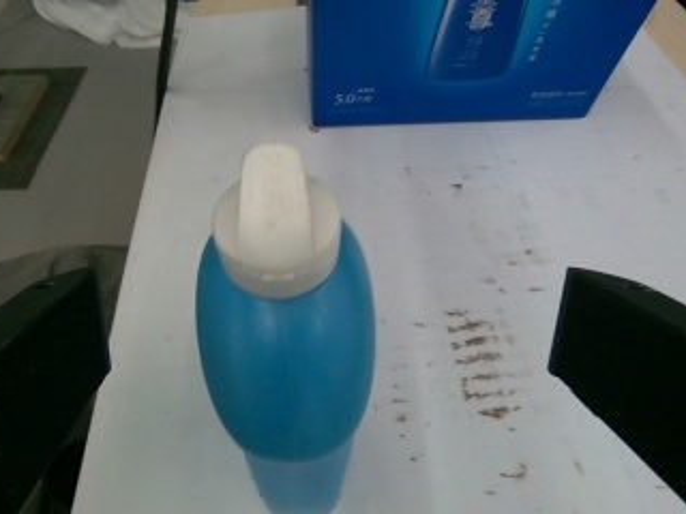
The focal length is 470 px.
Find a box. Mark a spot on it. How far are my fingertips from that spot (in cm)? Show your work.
Where the fingertips would meet: at (321, 283), depth: about 11.2 cm
Box: at (419, 61), depth: about 36.9 cm
Ahead = object depth - fingertip depth = 36.9 - 11.2 = 25.7 cm
Right of the fingertips: about 9.8 cm
Down from the fingertips: about -16.2 cm
Distance = sqrt(ahead^2 + right^2 + down^2) = sqrt(25.7^2 + 9.8^2 + (-16.2)^2) = 31.9 cm
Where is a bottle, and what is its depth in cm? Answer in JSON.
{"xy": [284, 281], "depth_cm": 11.3}
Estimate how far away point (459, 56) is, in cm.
36.5
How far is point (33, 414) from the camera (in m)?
0.07
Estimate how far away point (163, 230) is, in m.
0.36
